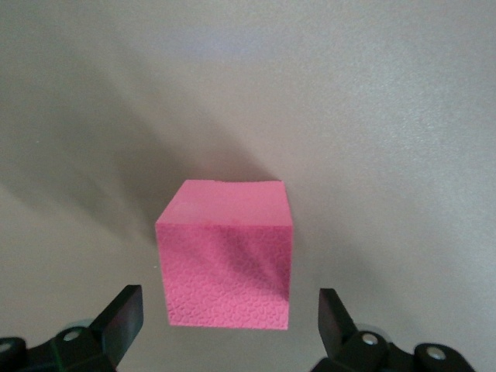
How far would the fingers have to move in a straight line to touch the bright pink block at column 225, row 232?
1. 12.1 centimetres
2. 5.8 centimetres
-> 2
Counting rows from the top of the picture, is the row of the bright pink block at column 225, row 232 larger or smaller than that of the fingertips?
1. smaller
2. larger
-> 1
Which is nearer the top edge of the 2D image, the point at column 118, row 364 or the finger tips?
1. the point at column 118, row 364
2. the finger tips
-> 2
